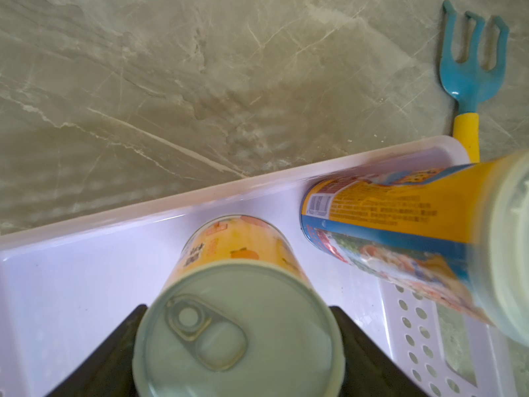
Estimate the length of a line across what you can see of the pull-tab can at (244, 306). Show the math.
True size ≈ 6.3 cm
Opposite edges: (151, 306), (326, 306)
Size in pixels = 326 − 151 = 175 px
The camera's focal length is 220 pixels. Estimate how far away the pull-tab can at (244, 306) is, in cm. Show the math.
Depth = focal length × true size ÷ size in pixels = 220 × 6.3 ÷ 175 = 7.9 cm
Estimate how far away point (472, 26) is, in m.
0.243
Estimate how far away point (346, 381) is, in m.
0.072
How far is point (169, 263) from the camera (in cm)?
18.7
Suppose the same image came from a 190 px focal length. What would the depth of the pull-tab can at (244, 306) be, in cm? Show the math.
Depth = focal length × true size ÷ size in pixels = 190 × 6.3 ÷ 175 = 6.8 cm
